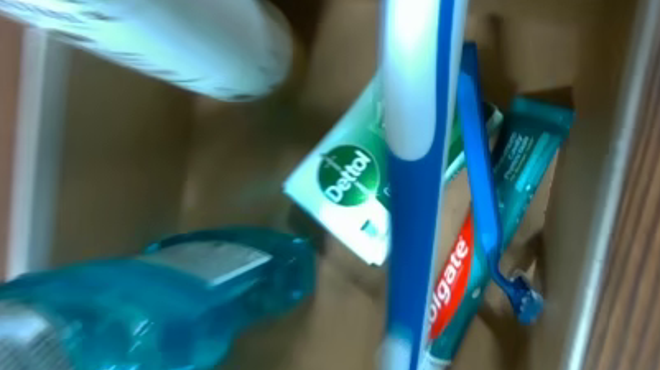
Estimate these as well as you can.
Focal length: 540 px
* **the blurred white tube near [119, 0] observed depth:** 0.130 m
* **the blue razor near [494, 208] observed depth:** 0.215 m
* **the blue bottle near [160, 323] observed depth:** 0.152 m
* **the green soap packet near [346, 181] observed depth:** 0.238 m
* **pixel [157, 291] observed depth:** 0.163 m
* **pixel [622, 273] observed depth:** 0.234 m
